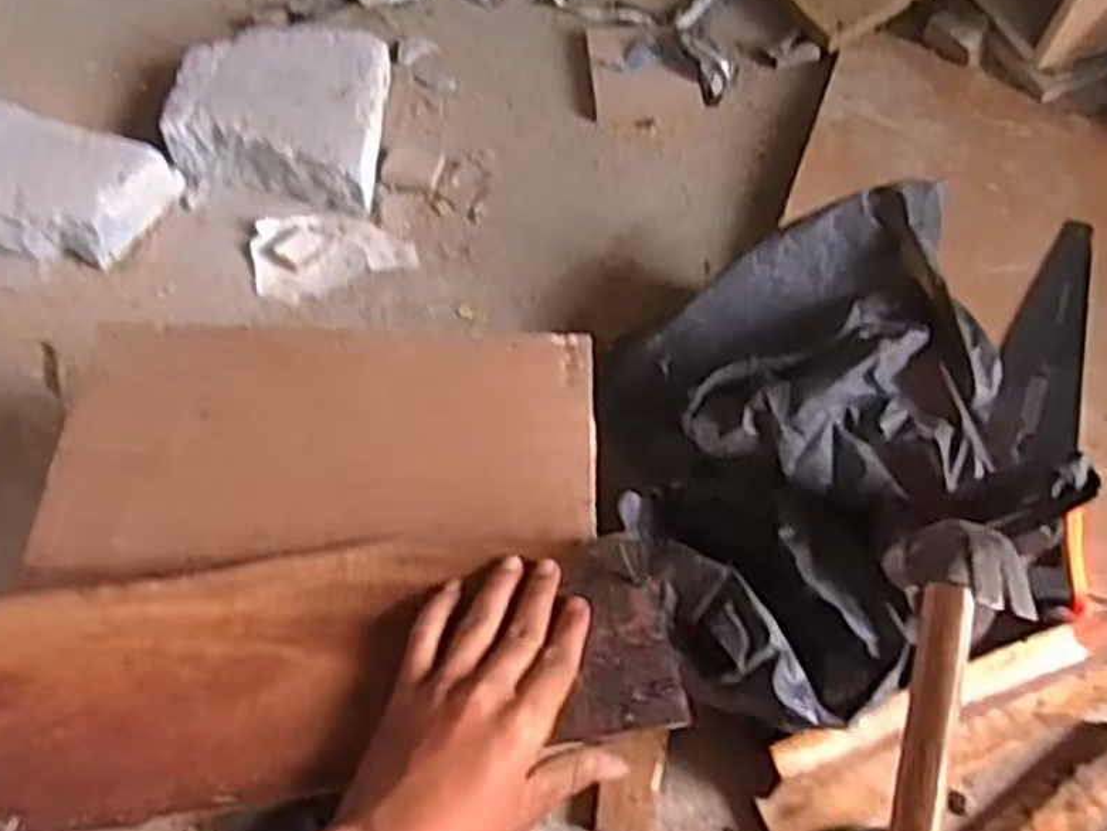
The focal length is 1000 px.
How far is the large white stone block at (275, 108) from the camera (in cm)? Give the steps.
Endpoints: (159, 119), (384, 119)
True size ≈ 22.4 cm
Size in the image = 384 − 159 = 225 px
Depth = focal length × true size / size in the image = 1000 × 22.4 / 225 = 99.6 cm
